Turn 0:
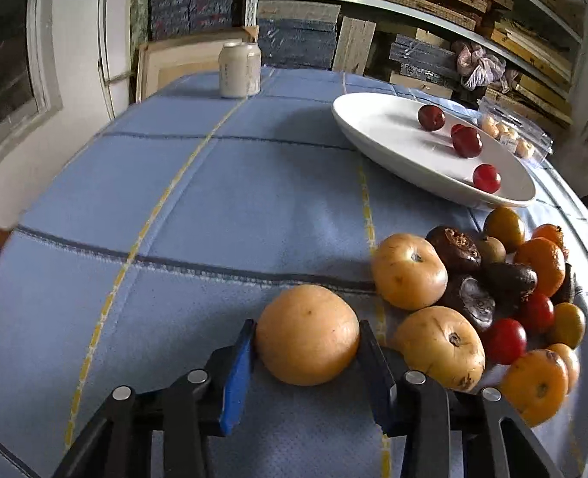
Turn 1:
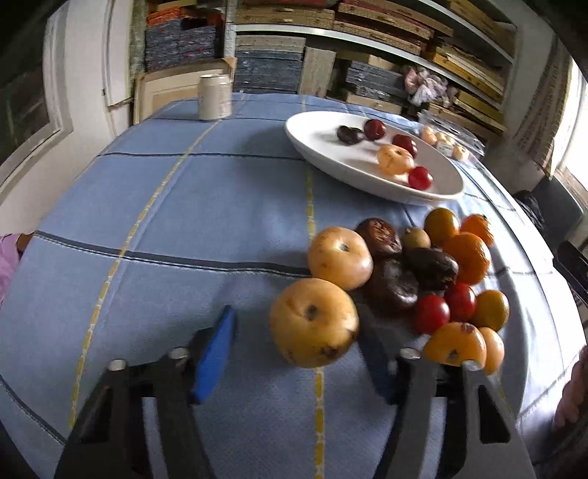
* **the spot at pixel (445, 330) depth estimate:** 4.2 in
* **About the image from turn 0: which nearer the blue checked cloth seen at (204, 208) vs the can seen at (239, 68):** the blue checked cloth
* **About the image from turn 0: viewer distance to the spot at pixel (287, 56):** 43.2 in
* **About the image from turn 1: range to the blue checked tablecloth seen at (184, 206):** 7.4 in
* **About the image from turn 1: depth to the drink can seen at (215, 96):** 12.1 in
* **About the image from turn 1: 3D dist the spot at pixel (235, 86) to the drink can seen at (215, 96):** 40.6 in
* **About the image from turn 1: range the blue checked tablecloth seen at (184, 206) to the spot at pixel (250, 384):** 6.3 in
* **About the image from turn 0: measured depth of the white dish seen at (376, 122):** 12.0 in
